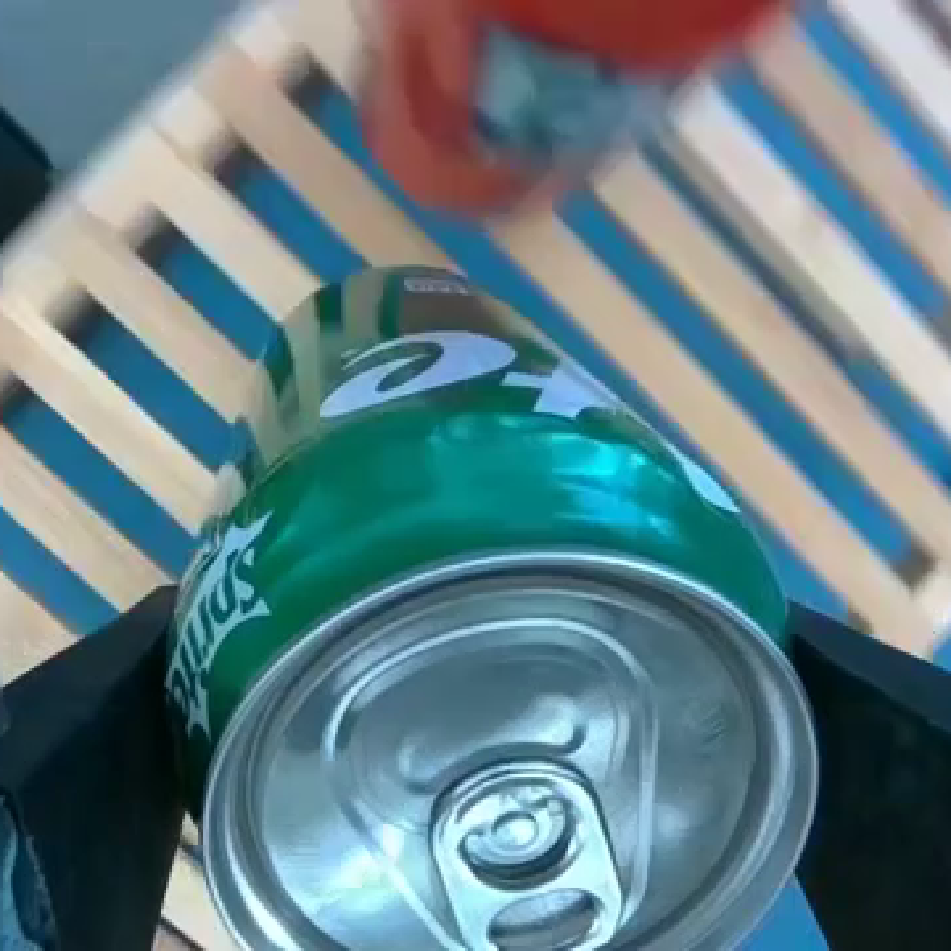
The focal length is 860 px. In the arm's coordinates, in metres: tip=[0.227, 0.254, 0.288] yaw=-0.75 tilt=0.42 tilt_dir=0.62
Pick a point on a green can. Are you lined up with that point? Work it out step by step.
Green can: pixel (476, 661)
Going straight down, the gripper lands at: (470, 633)
Error right in the image ≈ -0.005 m
Error up in the image ≈ 0.001 m
Image right, in the arm's axes = (cos(yaw), sin(yaw)) = (cos(-0.75), sin(-0.75)) = (0.732, -0.682)
Image up, in the arm's axes = (-sin(yaw), cos(yaw)) = (0.682, 0.732)
Move = error right × image right + error up × image up = -0.005 × (0.732, -0.682) + 0.001 × (0.682, 0.732) = (-0.003, 0.004) m
Target = tip + move = (0.227, 0.254) + (-0.003, 0.004) = (0.224, 0.258) m
Length of the move = √((-0.003)² + 0.004²) = 0.005 m
Lined up (within 0.02 m)? 0.005 < 0.02, so yes
